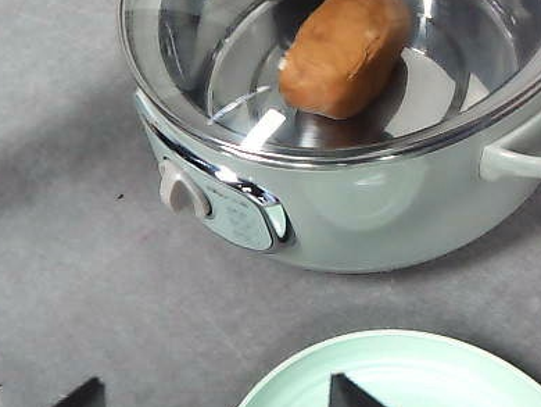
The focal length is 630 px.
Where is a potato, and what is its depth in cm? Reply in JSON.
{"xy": [346, 50], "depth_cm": 34.6}
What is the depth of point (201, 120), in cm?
31.3
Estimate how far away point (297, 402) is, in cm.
35.5
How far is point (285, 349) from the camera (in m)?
0.384
